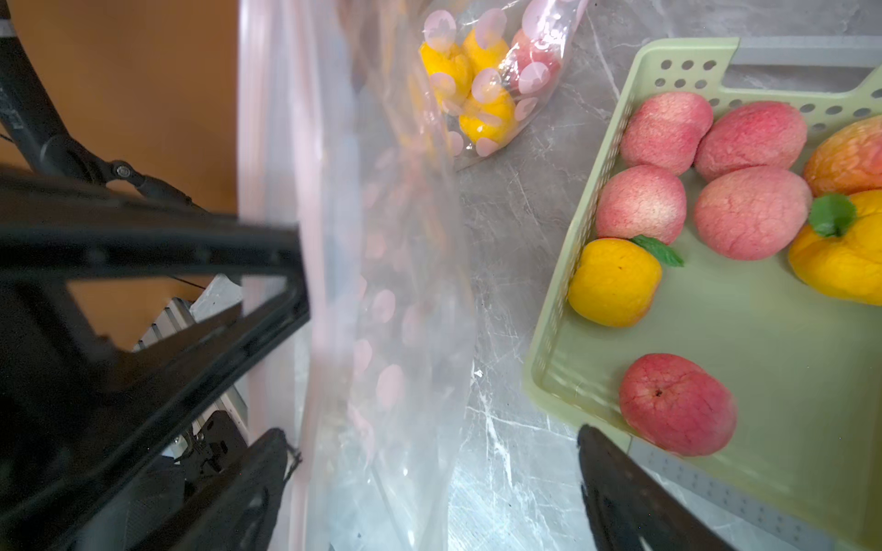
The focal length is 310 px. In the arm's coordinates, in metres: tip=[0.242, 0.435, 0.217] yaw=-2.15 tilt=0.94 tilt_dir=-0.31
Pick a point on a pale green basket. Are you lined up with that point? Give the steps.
Pale green basket: at (788, 345)
Spot straight below the gripper: (512, 431)
Error right in the image ≈ 0.200 m
Error up in the image ≈ 0.056 m
Image right, in the arm's axes = (cos(yaw), sin(yaw)) = (cos(-2.15), sin(-2.15)) = (-0.547, -0.837)
Image up, in the arm's axes = (-sin(yaw), cos(yaw)) = (0.837, -0.547)
Move = error right × image right + error up × image up = 0.200 × (-0.547, -0.837) + 0.056 × (0.837, -0.547) = (-0.063, -0.198) m
Target = tip + move = (0.242, 0.435) + (-0.063, -0.198) = (0.179, 0.237) m
Length of the move = √((-0.063)² + (-0.198)²) = 0.208 m
Lined up (within 0.02 m)? 0.208 ≥ 0.02, so no
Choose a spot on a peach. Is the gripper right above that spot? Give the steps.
Peach: at (678, 406)
Spot straight below the gripper: (512, 431)
Error right in the image ≈ 0.107 m
Error up in the image ≈ 0.015 m
Image right, in the arm's axes = (cos(yaw), sin(yaw)) = (cos(-2.15), sin(-2.15)) = (-0.547, -0.837)
Image up, in the arm's axes = (-sin(yaw), cos(yaw)) = (0.837, -0.547)
Move = error right × image right + error up × image up = 0.107 × (-0.547, -0.837) + 0.015 × (0.837, -0.547) = (-0.046, -0.098) m
Target = tip + move = (0.242, 0.435) + (-0.046, -0.098) = (0.196, 0.337) m
Length of the move = √((-0.046)² + (-0.098)²) = 0.108 m
Lined up (within 0.02 m)? 0.108 ≥ 0.02, so no
